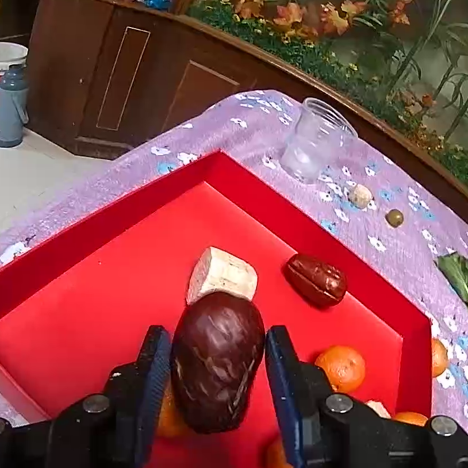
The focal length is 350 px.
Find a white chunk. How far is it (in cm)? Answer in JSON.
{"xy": [218, 272], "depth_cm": 18.7}
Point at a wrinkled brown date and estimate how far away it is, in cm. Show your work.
Position in the image: (218, 342)
Edges: (172, 350), (255, 375)
Size in pixels = √((255 − 172)² + (375 − 350)²) = 87 px
True size ≈ 2.8 cm
Distance from the camera = focal length × true size / size in pixels = 350 × 2.8 / 87 = 11.3 cm
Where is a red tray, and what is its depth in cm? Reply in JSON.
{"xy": [46, 323], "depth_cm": 15.0}
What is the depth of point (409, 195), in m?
0.596
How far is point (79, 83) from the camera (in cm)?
129.1
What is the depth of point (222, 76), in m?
1.272
